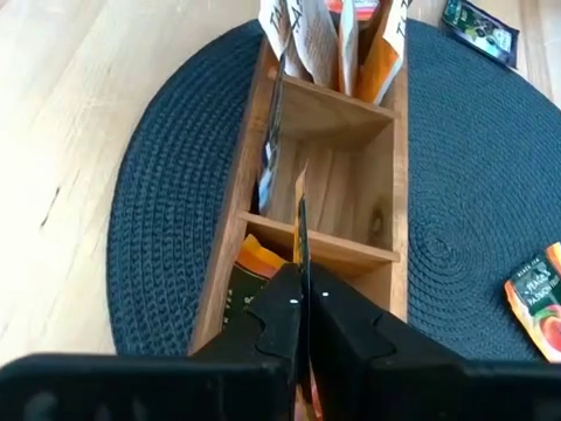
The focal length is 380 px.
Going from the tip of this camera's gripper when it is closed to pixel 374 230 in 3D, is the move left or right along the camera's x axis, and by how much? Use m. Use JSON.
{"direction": "right", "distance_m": 0.043}

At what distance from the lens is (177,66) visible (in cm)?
22.5

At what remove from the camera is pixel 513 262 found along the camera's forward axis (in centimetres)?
25.1

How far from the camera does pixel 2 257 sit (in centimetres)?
15.2

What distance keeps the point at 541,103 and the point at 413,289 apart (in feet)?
0.717

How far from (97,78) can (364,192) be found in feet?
0.522

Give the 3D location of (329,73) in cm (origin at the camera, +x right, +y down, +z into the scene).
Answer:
(2.4, -7.0, 19.5)

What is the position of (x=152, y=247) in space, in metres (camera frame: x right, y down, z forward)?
(-0.061, 0.017, 0.175)

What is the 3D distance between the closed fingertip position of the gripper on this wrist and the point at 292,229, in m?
0.044

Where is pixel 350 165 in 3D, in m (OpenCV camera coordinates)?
(0.040, -0.026, 0.223)

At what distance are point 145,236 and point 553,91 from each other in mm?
363

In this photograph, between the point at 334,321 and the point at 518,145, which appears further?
the point at 518,145

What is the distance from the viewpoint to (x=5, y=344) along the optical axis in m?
0.141

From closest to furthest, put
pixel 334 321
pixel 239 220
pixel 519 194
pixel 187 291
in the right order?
pixel 334 321 → pixel 239 220 → pixel 187 291 → pixel 519 194

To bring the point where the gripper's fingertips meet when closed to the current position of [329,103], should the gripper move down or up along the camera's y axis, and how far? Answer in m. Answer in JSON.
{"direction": "up", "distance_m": 0.074}

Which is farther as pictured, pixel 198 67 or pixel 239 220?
pixel 198 67

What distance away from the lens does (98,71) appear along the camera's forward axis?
0.205 m

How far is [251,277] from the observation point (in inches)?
5.53

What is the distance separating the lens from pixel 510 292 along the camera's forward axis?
0.767 ft

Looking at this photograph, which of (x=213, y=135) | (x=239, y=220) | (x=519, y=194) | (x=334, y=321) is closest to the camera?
(x=334, y=321)

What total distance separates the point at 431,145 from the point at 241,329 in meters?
0.239

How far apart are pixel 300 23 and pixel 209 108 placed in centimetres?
7.3

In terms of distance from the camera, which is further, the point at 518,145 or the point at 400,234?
the point at 518,145

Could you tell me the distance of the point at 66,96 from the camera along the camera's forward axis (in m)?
0.193

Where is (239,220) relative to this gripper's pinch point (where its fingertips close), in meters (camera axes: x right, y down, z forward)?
(-0.019, -0.016, 0.037)

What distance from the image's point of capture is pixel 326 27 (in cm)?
19.4

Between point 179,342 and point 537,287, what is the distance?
0.217m
